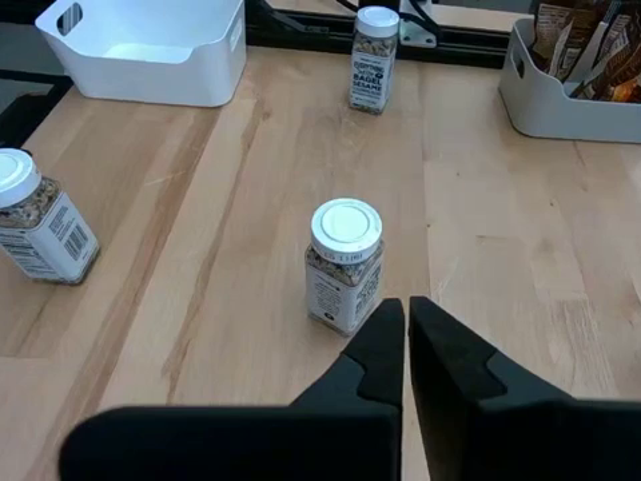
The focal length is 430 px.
camera depth of the point at (227, 99): 51.7 centimetres.
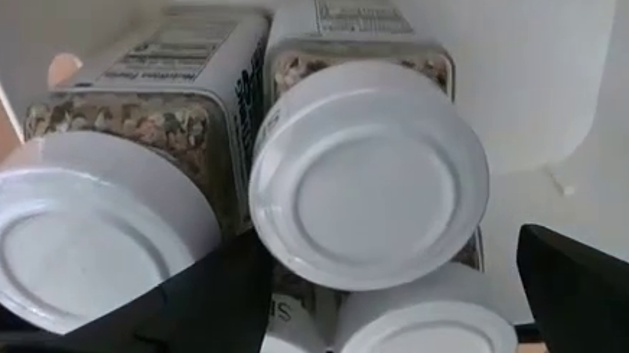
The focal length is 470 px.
camera depth of the point at (261, 163): 8.3 centimetres.
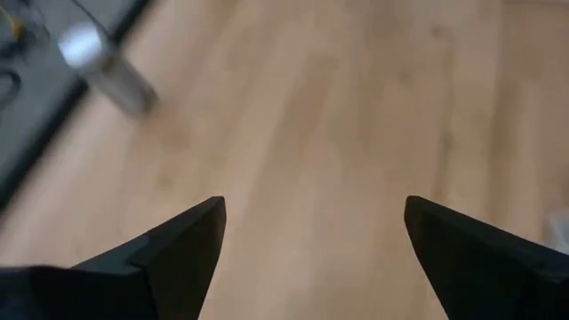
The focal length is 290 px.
camera depth of the point at (56, 56): 179.9 centimetres.
